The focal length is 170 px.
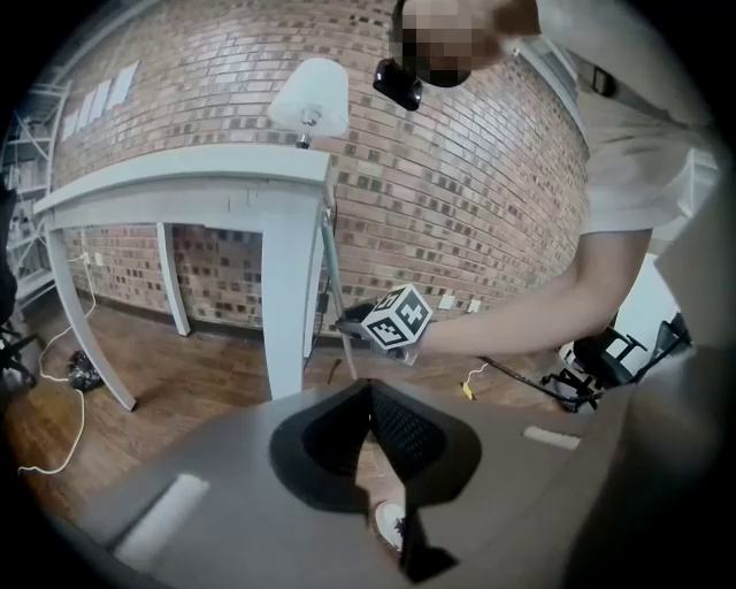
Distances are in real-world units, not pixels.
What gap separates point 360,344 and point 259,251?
0.71 meters

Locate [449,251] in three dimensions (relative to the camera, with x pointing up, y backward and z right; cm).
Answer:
(21.3, -85.0, 43.8)

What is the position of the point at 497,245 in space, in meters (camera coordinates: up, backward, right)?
(0.280, -0.888, 0.799)

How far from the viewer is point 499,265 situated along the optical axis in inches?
37.61

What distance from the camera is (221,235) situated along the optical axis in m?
0.61

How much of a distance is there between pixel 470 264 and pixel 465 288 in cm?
15.5

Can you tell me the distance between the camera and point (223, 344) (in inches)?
28.33

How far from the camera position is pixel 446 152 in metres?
0.62

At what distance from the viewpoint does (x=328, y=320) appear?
2.986 ft

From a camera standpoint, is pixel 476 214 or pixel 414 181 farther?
pixel 476 214

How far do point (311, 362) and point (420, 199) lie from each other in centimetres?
95.1

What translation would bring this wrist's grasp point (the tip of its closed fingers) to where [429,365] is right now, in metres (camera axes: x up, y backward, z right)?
(-0.413, -0.899, 0.393)

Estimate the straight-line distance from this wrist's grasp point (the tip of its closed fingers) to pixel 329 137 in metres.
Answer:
0.80

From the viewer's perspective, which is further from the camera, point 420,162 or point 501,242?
point 501,242

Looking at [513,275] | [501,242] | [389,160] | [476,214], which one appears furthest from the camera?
[513,275]

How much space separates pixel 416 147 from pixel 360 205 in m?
0.36

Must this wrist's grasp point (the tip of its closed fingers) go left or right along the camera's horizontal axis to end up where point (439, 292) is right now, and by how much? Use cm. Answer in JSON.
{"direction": "right", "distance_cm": 41.9}

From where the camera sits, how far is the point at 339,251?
2.488ft

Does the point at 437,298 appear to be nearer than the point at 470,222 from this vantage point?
No

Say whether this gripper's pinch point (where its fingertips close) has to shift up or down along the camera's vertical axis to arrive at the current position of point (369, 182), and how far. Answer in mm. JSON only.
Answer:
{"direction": "up", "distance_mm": 506}

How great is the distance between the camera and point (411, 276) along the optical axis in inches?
34.51

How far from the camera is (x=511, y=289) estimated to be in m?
1.08

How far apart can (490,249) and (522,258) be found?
15.03 inches

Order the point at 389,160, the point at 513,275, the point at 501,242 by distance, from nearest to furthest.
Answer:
the point at 389,160 → the point at 501,242 → the point at 513,275

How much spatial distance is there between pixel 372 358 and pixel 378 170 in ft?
3.09

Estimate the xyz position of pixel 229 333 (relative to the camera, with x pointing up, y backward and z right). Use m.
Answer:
(-0.227, -0.788, -0.744)

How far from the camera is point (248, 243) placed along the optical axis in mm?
650
